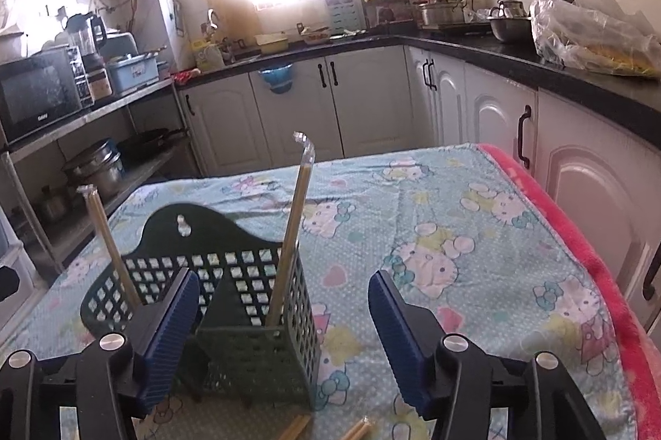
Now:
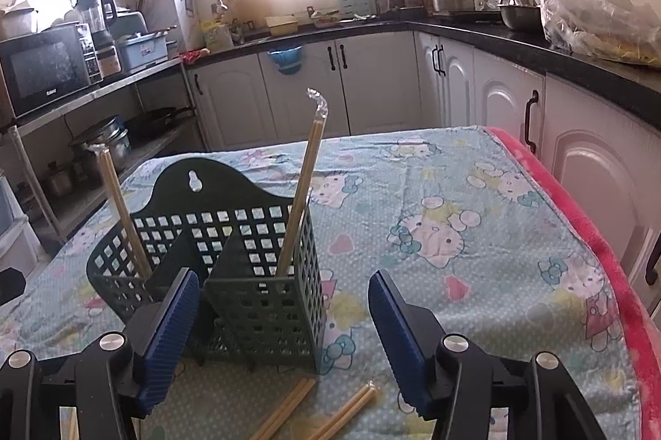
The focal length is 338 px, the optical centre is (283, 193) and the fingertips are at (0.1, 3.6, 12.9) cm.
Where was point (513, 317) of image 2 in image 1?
[507, 347]
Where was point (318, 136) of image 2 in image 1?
[307, 177]
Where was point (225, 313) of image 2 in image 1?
[218, 356]
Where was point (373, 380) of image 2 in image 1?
[367, 415]
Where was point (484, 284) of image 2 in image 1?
[479, 313]
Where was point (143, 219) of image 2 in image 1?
[134, 260]
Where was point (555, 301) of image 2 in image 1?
[550, 328]
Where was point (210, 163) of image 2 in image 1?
[198, 209]
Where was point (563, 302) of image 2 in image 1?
[558, 329]
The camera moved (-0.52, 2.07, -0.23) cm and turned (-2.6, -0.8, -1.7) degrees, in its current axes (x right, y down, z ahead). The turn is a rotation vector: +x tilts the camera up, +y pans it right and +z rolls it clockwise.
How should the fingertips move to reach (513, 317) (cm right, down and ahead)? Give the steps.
In image 1: (507, 347)
Lens distortion: too large to triangulate
Depth ≈ 21.9 cm
Right of the camera ≈ 19.2 cm
Down from the camera ≈ 10.4 cm
From the fingertips = (right, down, depth) - fingertips = (19.2, 10.4, 21.9) - (0.1, 3.6, 12.9) = (19.1, 6.8, 9.0) cm
Would the fingertips close on that exact spot? no
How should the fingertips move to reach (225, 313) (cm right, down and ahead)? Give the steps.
In image 1: (218, 356)
Lens distortion: too large to triangulate
Depth ≈ 22.4 cm
Right of the camera ≈ -4.1 cm
Down from the camera ≈ 8.5 cm
From the fingertips = (right, down, depth) - fingertips = (-4.1, 8.5, 22.4) - (0.1, 3.6, 12.9) = (-4.2, 4.9, 9.5) cm
Would the fingertips close on that exact spot? no
